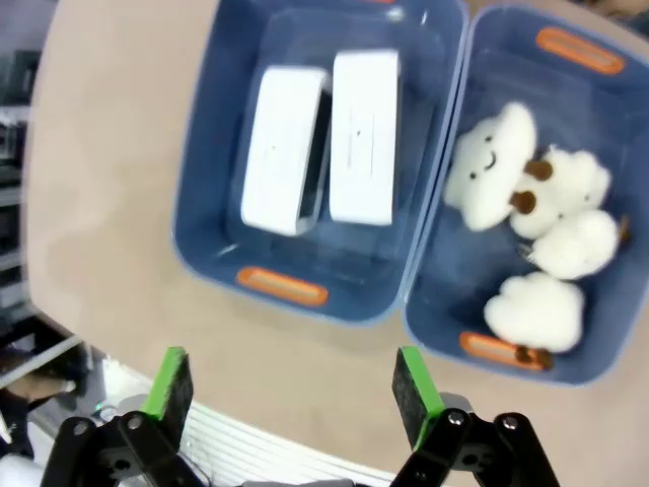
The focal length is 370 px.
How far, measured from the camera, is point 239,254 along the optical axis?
14.25 inches

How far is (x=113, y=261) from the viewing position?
0.45 meters

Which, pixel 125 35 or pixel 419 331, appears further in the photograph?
pixel 125 35

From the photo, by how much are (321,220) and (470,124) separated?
0.17m

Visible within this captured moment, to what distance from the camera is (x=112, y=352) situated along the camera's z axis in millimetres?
488

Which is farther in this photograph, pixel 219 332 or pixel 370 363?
pixel 219 332

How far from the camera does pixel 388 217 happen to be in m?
0.27

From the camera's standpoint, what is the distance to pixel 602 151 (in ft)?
0.90

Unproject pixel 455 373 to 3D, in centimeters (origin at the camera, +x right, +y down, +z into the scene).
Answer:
(14.0, 13.2, 36.2)

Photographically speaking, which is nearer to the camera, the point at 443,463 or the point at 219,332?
the point at 443,463

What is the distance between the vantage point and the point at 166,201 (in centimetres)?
40.4

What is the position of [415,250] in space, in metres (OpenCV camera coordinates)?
(0.063, 0.000, 0.250)

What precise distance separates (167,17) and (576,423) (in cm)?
70.1

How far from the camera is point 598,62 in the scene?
220mm

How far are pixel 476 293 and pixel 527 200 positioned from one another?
0.12 m

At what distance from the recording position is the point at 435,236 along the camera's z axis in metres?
0.34

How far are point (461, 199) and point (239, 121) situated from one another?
222 millimetres
